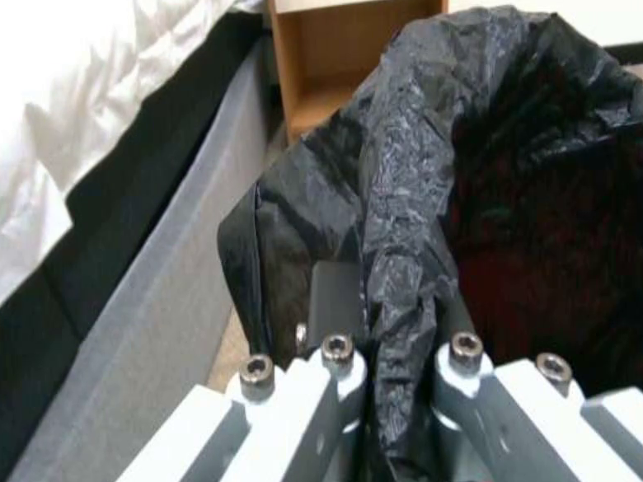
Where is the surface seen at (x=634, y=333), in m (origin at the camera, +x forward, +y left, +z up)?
(0.203, -0.166, -0.037)

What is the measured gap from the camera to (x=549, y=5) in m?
1.134

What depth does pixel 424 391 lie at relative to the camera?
3.51 inches

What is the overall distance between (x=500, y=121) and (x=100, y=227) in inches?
17.23

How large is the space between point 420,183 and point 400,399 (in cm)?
4.8

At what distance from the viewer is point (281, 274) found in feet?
0.531

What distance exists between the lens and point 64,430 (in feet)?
1.225

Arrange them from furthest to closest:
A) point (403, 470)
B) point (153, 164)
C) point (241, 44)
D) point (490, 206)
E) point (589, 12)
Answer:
1. point (589, 12)
2. point (241, 44)
3. point (153, 164)
4. point (490, 206)
5. point (403, 470)

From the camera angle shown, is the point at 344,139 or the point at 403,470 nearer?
the point at 403,470

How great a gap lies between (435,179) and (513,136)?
78 mm

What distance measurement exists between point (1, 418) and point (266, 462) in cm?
37.2

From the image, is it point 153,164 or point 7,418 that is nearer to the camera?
point 7,418

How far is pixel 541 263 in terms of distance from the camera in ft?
0.665

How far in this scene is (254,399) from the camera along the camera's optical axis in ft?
0.283

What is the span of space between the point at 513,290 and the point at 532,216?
3.4cm

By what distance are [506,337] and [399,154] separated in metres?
0.142

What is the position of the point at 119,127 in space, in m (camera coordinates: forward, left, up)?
(0.428, 0.211, 0.089)

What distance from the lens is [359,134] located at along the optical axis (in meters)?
0.146

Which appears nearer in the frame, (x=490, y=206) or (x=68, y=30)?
(x=490, y=206)

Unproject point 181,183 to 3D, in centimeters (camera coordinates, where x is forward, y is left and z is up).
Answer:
(64.6, 22.0, 6.8)

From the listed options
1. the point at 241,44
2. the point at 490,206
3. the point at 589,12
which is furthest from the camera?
the point at 589,12

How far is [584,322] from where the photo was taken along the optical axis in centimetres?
21.1

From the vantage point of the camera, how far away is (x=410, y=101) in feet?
0.413
